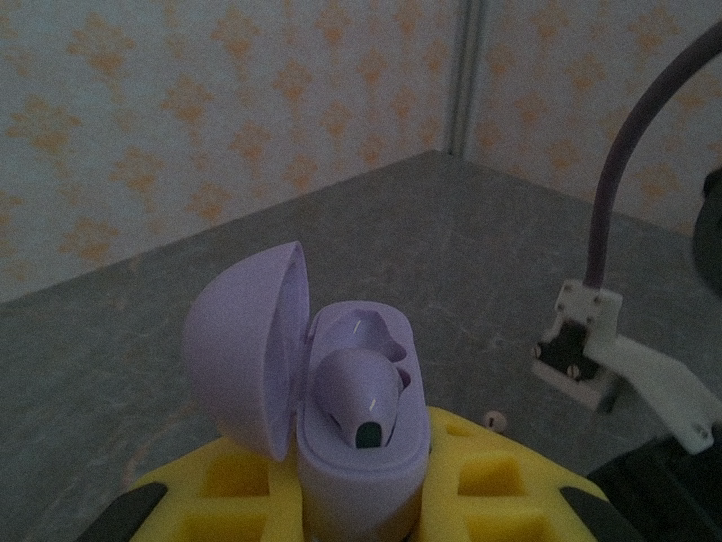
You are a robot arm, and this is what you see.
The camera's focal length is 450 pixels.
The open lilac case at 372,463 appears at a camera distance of 0.059 metres.
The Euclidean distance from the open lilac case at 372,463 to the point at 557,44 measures 0.759 metres.
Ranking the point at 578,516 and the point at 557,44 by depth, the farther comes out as the point at 557,44.
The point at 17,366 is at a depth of 0.381 metres.
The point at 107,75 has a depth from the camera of 0.434 metres.
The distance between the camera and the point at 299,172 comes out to 0.644 metres.
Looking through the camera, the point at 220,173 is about 0.561 metres away.
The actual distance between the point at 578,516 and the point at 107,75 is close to 0.519 metres.
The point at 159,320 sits 0.432 metres from the camera.
